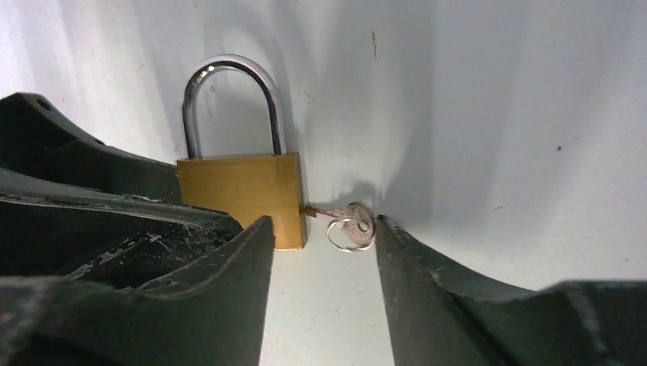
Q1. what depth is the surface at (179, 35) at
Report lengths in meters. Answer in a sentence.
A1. The surface at (179, 35) has a depth from the camera of 0.197 m.

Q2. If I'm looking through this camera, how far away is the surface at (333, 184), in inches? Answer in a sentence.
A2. In this image, the depth of the surface at (333, 184) is roughly 6.3 in.

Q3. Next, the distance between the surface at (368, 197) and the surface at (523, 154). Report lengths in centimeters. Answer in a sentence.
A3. The direct distance between the surface at (368, 197) and the surface at (523, 154) works out to 6.4 cm.

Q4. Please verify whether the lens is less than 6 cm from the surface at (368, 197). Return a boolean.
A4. false

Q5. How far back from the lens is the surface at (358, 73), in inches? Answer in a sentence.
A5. In this image, the depth of the surface at (358, 73) is roughly 5.5 in.

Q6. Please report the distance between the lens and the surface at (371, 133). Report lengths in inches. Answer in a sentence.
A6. The distance from the camera to the surface at (371, 133) is 5.7 in.

